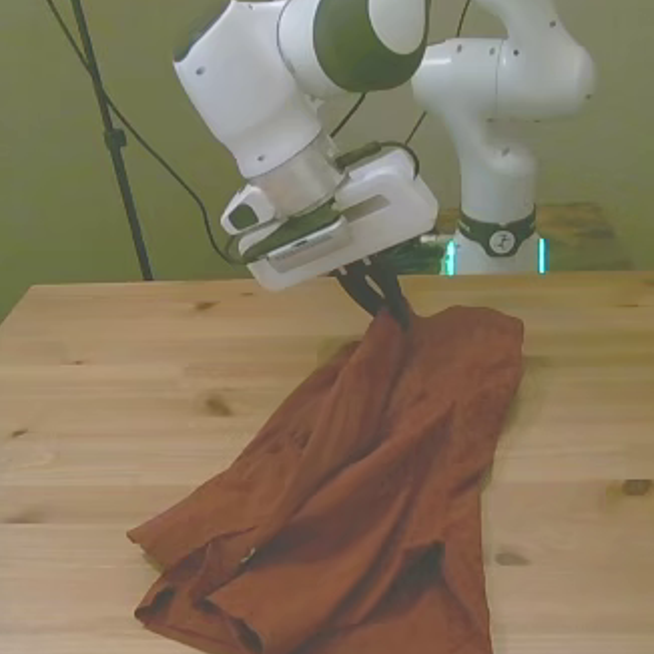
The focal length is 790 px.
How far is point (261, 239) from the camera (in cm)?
77.2
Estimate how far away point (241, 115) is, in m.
0.66
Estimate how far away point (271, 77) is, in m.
0.67
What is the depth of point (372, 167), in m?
0.71
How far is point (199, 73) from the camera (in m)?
0.65
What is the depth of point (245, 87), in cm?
65.4
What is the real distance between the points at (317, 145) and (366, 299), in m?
0.17
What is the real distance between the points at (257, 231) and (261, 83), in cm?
14.8
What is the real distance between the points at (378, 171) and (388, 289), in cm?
13.5
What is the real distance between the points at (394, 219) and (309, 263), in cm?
10.3
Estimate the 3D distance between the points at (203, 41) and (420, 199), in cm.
22.6
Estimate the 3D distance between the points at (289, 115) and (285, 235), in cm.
12.7
